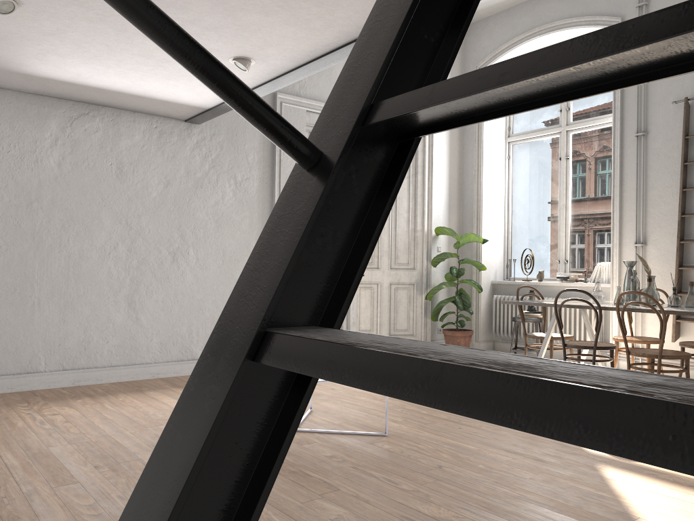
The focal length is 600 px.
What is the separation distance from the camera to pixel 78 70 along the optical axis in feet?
14.4

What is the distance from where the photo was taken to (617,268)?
6.46 metres

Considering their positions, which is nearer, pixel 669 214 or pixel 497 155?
pixel 669 214

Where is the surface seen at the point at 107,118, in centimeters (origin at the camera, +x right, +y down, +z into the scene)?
(-214, -132, 538)

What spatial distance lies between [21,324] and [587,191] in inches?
246

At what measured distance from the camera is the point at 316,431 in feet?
12.5

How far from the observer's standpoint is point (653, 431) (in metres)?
0.25

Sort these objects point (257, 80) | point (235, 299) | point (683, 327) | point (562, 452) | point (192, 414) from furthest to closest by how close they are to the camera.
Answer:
point (683, 327) → point (257, 80) → point (562, 452) → point (235, 299) → point (192, 414)

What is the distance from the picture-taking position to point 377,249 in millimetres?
7683

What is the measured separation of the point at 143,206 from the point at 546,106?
5.50 m

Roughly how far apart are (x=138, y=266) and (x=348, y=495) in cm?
356

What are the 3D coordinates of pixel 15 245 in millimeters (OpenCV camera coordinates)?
(-2719, -168, 4935)

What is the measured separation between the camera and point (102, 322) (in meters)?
5.36

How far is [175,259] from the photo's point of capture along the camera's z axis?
5765 millimetres

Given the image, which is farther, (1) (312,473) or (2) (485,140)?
(2) (485,140)

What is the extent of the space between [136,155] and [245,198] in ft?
3.81

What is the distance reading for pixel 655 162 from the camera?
620 cm

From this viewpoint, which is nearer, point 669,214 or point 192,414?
point 192,414

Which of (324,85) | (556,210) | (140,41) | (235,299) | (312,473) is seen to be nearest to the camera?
(235,299)

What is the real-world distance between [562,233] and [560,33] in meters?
2.39

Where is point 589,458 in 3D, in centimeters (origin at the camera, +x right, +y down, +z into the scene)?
(136, 108, 336)

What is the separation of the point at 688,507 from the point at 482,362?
292 cm

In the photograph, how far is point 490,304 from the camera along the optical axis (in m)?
8.07
